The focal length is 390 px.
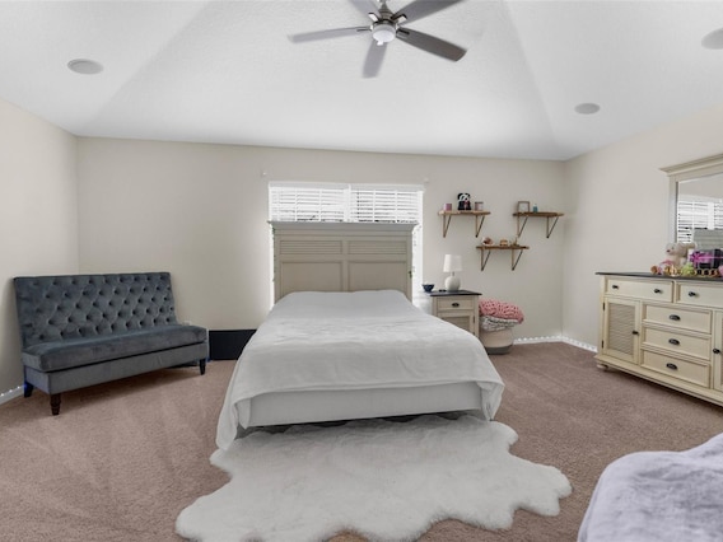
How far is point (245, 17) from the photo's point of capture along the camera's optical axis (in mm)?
2818

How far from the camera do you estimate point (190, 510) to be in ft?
6.04

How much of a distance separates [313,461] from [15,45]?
11.5 feet

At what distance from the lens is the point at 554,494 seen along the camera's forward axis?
1.88 meters

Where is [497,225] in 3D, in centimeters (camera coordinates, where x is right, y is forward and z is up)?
(185, 522, 62)

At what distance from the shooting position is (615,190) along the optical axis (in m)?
4.49

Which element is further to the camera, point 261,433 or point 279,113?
point 279,113

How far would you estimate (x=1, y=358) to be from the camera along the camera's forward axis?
11.3ft

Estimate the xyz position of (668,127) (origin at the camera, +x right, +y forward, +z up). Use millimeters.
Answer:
(3126, 3835, 1455)

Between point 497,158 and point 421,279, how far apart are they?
76.7 inches

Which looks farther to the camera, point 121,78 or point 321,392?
point 121,78

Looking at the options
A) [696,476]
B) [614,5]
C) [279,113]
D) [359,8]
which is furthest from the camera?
[279,113]

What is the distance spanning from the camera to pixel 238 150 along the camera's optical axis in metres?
4.75

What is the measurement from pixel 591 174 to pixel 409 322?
11.3ft

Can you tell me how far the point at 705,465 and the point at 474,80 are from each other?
3.49 metres

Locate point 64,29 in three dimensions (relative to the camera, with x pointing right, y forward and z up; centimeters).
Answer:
(-204, 275, 166)

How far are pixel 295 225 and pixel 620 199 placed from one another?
149 inches

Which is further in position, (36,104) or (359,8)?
(36,104)

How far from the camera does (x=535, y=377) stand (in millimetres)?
3792

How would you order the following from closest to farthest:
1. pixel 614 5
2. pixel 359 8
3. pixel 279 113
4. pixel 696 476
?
1. pixel 696 476
2. pixel 359 8
3. pixel 614 5
4. pixel 279 113

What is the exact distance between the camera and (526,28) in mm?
2943

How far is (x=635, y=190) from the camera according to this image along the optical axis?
13.8 ft

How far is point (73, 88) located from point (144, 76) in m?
0.63
